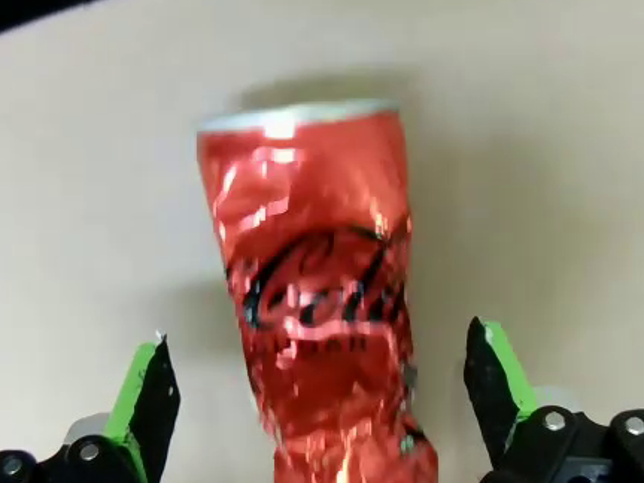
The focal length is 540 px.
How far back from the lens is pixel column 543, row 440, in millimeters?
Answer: Maybe 93 millimeters.
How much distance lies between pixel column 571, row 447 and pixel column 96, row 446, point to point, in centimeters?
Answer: That's roughly 9.3 centimeters.
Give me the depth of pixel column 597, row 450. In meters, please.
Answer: The camera is 0.093 meters from pixel column 597, row 450.
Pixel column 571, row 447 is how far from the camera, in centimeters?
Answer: It's about 9.3 centimeters away.
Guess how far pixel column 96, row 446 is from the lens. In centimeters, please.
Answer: Approximately 9.7 centimeters.
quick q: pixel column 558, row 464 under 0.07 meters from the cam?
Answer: No.
